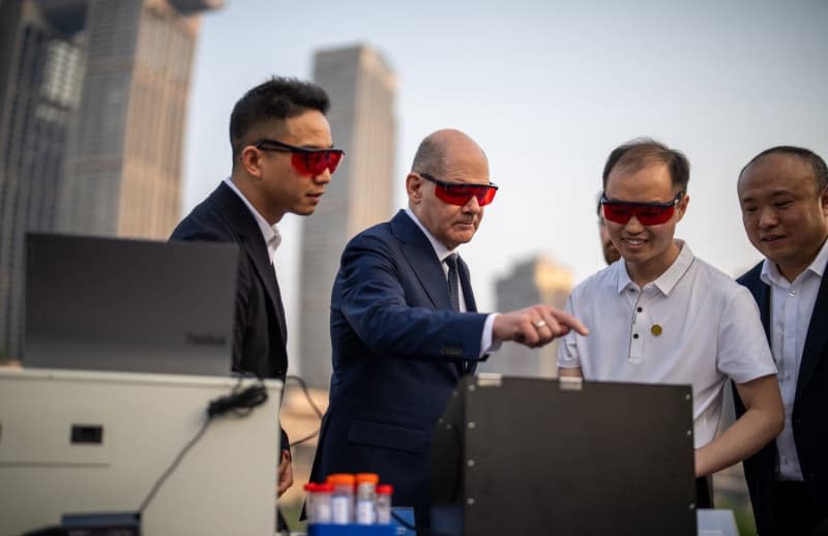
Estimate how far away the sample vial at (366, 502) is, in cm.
238.9
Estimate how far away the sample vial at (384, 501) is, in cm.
242.0
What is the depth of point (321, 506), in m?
2.387
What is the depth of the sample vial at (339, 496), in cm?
238.5
